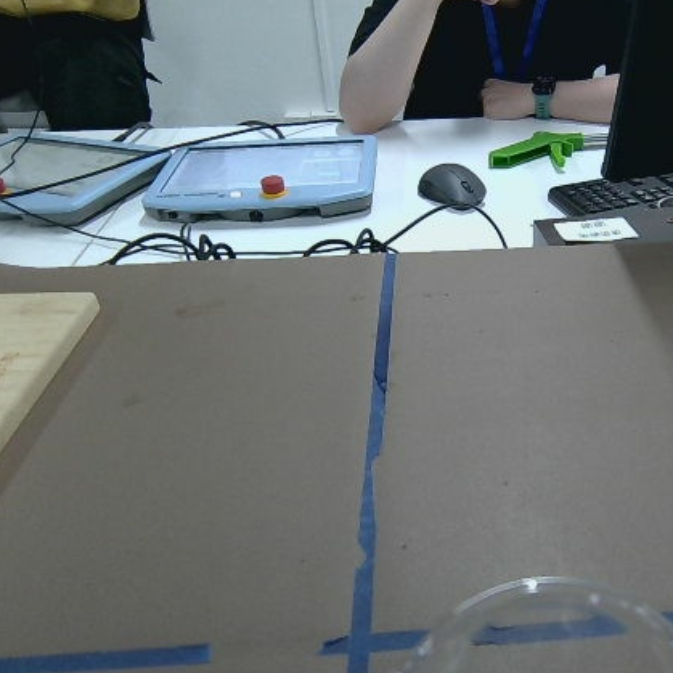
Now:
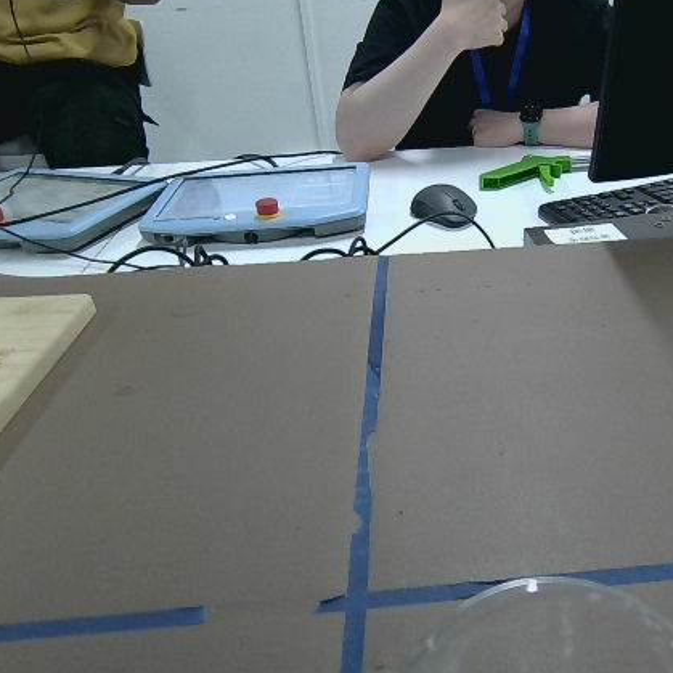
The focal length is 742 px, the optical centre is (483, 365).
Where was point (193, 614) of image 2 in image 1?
[199, 652]
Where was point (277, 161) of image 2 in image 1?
[282, 130]
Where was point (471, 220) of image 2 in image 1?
[480, 203]
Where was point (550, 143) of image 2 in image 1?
[562, 117]
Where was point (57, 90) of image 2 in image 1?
[57, 46]
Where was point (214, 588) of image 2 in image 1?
[219, 625]
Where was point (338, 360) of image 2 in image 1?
[343, 373]
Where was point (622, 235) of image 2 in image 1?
[633, 231]
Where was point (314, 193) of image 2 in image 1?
[319, 169]
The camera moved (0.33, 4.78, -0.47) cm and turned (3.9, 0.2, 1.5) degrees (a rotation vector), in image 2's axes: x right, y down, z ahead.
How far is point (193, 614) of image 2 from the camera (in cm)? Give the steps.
In image 1: (199, 652)
Lens distortion: small
Corrected for the turn = (199, 652) rotated by (-3.9, -0.2, -1.5) degrees = (196, 720)
Parallax in y = 720 − 614 = 106 px
Pixels from centre = 720 − 365 = 355 px
Depth = (focal length × move down − pixels from centre × move ahead) ÷ parallax = (742 × 4.78 − 355 × (-0.47)) ÷ 106 = (3546.76 − (-166.85)) ÷ 106 = 3713.61 ÷ 106 = 35.0 cm
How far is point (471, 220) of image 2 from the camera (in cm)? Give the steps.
In image 1: (480, 203)
Lens distortion: small
Corrected for the turn = (480, 203) rotated by (-3.9, -0.2, -1.5) degrees = (474, 255)
Parallax in y = 255 − 220 = 35 px
Pixels from centre = 255 − 365 = -110 px
Depth = (focal length × move down − pixels from centre × move ahead) ÷ parallax = (742 × 4.78 − (-110) × (-0.47)) ÷ 35 = (3546.76 − 51.7) ÷ 35 = 3495.06 ÷ 35 = 99.9 cm
